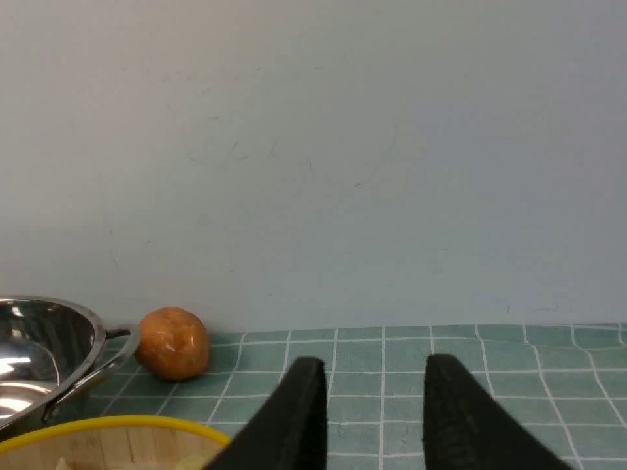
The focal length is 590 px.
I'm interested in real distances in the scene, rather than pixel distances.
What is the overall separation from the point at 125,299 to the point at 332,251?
222 millimetres

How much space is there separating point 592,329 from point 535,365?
0.310 feet

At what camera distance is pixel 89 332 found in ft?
1.68

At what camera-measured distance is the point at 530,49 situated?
1.645 feet

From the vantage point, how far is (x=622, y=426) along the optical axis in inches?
16.60

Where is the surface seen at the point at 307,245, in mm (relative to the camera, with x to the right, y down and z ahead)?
(-6, 11, 586)

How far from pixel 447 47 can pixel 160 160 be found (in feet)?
0.93

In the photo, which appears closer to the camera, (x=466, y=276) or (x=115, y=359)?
(x=115, y=359)

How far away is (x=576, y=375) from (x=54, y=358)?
18.29 inches

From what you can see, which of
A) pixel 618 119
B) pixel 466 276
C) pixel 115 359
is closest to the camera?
pixel 115 359

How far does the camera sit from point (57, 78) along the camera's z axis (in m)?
0.56

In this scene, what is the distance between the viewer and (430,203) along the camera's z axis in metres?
0.56

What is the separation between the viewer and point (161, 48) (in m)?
0.54

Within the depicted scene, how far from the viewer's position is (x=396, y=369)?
527 millimetres

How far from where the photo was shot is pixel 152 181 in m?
0.58

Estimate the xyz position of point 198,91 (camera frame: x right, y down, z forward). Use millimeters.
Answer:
(-103, -130, 551)

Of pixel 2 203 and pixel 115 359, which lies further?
pixel 2 203

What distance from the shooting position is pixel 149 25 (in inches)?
21.14

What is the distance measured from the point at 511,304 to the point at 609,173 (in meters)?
0.15

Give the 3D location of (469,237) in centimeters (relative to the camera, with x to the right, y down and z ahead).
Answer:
(15.1, 0.2, 56.2)

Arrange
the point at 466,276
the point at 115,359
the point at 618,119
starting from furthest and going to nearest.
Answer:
the point at 466,276, the point at 618,119, the point at 115,359

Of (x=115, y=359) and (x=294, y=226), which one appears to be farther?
(x=294, y=226)

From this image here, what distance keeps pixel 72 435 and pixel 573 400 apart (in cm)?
36.4
